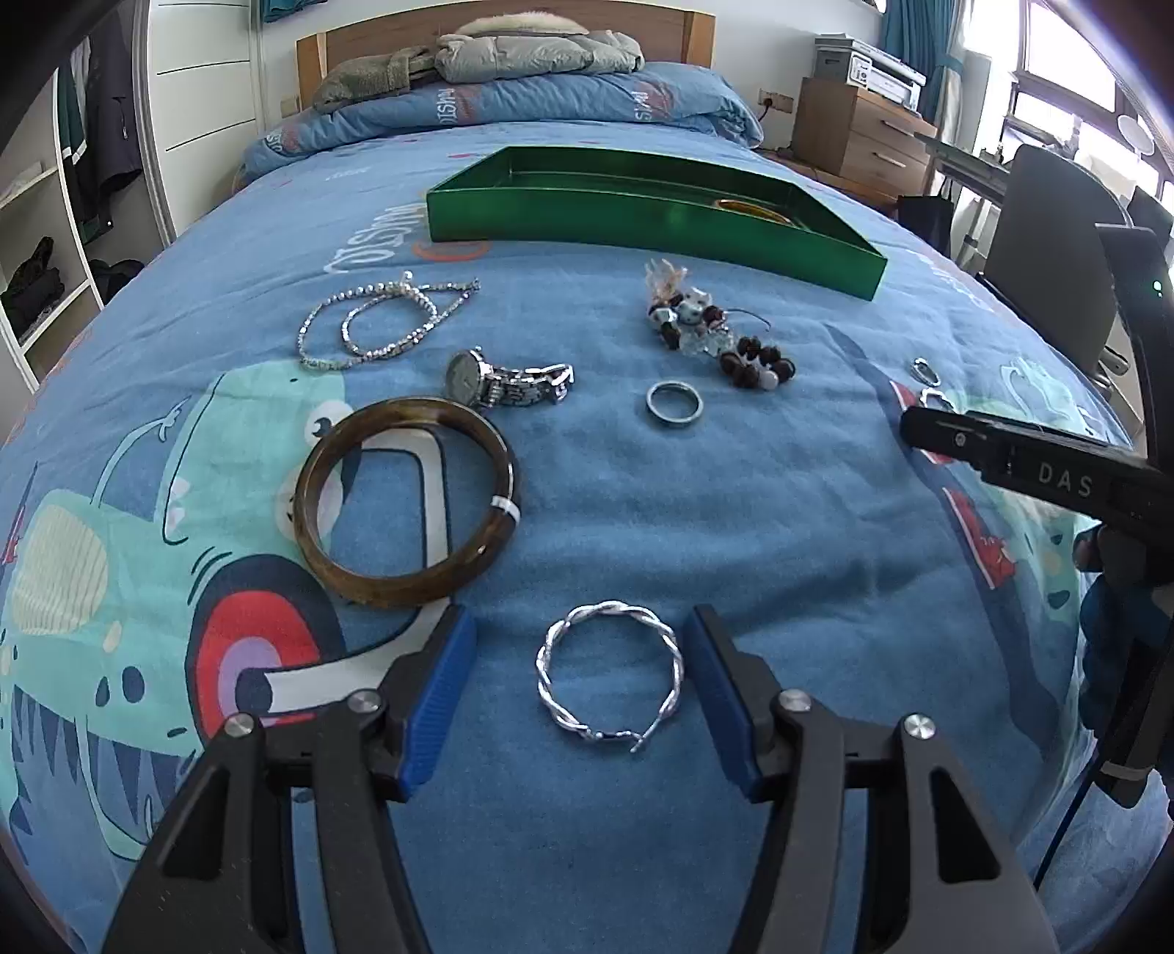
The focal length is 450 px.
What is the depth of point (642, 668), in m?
0.108
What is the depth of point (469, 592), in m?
0.121
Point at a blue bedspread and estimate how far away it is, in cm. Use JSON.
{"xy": [890, 584], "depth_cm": 12.0}
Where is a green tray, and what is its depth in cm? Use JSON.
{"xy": [532, 194], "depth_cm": 22.1}
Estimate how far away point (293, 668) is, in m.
0.102
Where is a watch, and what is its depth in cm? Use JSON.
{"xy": [475, 382], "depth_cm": 15.5}
